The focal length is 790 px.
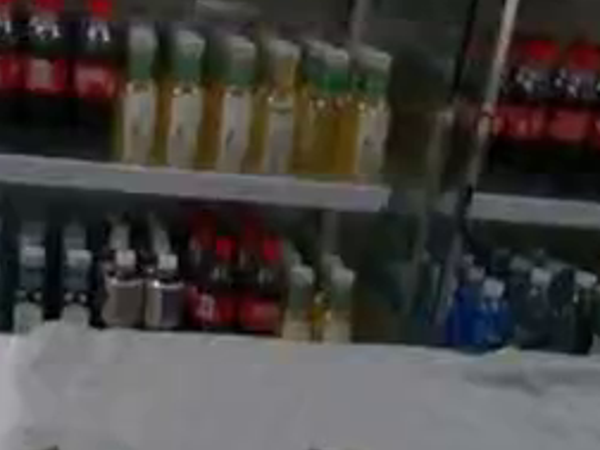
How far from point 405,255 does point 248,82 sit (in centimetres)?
35.7

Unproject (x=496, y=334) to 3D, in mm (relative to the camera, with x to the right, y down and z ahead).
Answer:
(317, 185, 1387)

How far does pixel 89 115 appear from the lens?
1.157 m

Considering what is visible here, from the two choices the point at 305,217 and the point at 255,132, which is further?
the point at 305,217

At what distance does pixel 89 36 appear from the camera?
1116mm

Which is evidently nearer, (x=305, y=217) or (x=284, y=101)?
(x=284, y=101)

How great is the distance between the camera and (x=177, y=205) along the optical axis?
1419 millimetres

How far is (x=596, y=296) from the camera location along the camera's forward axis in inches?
56.76

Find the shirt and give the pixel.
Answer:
[498, 439]

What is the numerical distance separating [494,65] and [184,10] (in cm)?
59.9

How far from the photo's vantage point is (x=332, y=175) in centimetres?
127.5

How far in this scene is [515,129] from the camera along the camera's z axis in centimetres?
133.4

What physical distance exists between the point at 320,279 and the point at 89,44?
535mm

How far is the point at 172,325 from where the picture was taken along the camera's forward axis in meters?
1.237

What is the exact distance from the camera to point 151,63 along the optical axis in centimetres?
116.1

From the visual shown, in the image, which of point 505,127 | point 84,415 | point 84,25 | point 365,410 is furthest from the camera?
point 505,127

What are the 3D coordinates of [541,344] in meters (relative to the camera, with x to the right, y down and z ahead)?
(0.405, 0.209, 1.451)

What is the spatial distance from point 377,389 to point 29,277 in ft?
2.798
